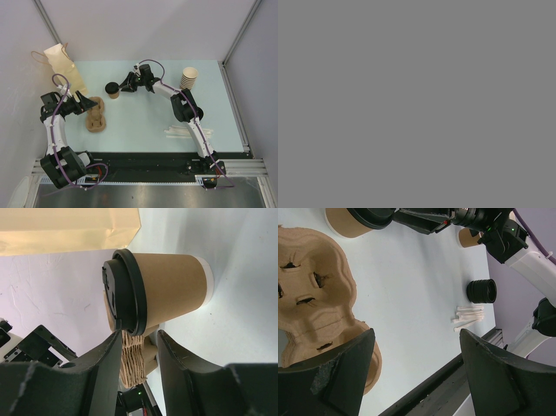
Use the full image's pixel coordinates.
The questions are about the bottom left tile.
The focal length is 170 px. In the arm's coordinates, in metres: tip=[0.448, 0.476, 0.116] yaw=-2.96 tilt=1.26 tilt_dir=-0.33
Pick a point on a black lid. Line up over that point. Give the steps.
Black lid: at (124, 290)
Going straight down, the gripper lands at: (139, 332)
Offset right in the image: about -0.003 m
Offset up in the image: about 0.039 m
Image right, in the arm's axes = (cos(yaw), sin(yaw)) = (cos(-2.96), sin(-2.96)) = (-0.984, -0.181)
Image up, in the arm's axes = (-sin(yaw), cos(yaw)) = (0.181, -0.984)
Move = offset right * image right + offset up * image up = -0.003 * (-0.984, -0.181) + 0.039 * (0.181, -0.984) = (0.010, -0.038) m
Goal = tip + move = (0.448, 0.476) + (0.010, -0.038) = (0.458, 0.438) m
Length of the move = sqrt(0.010^2 + (-0.038)^2) = 0.039 m
Lined up to begin with (within 0.02 m)? 0.039 >= 0.02, so no
